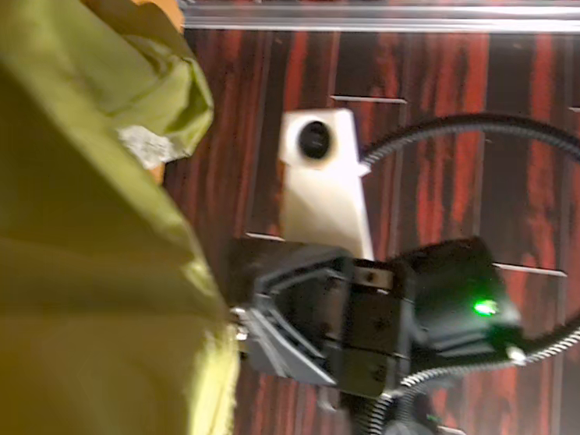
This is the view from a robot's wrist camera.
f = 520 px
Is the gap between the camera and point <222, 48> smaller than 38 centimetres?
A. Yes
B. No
B
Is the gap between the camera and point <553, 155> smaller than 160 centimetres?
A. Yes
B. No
A
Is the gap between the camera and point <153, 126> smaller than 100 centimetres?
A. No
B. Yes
B
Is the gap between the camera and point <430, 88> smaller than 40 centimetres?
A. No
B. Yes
A
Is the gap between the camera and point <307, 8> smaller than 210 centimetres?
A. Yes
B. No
A
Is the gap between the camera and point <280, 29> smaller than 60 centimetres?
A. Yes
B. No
B
